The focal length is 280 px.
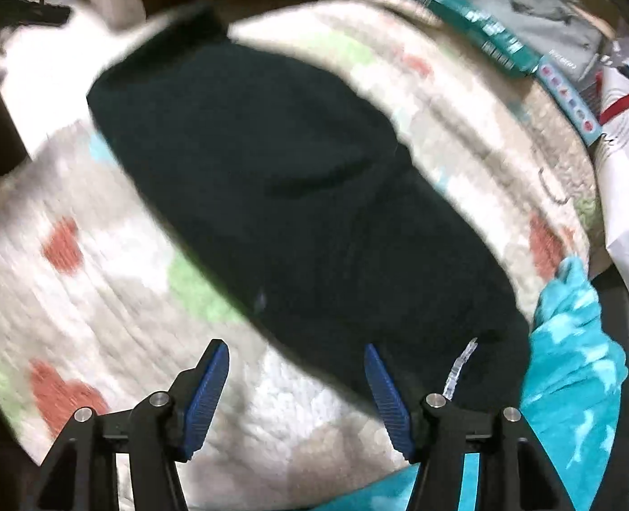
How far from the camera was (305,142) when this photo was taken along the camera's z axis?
199 mm

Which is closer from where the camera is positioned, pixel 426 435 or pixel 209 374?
pixel 426 435

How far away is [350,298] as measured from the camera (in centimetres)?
17.7

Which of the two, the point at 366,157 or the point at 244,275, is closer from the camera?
the point at 244,275

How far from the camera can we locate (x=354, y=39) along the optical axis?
0.942 ft

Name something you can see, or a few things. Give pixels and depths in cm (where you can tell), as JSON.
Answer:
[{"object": "teal cloth", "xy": [571, 345]}, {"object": "black pants", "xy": [282, 196], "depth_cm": 18.4}]

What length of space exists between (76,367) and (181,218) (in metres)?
0.126

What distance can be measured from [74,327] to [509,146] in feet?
1.746

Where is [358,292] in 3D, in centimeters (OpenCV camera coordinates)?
(2.9, 2.4, 17.9)

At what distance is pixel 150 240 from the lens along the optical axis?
161 millimetres

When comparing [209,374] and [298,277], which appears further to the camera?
[298,277]

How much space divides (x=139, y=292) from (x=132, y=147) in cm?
11.6

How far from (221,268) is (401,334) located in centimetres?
12.7

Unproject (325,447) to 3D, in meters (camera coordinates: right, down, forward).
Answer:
(0.010, 0.130, 0.157)

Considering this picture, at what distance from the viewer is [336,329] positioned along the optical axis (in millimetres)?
172

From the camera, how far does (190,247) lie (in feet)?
0.545

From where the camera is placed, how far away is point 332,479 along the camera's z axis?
0.150 meters

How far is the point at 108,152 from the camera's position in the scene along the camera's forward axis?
16.7cm
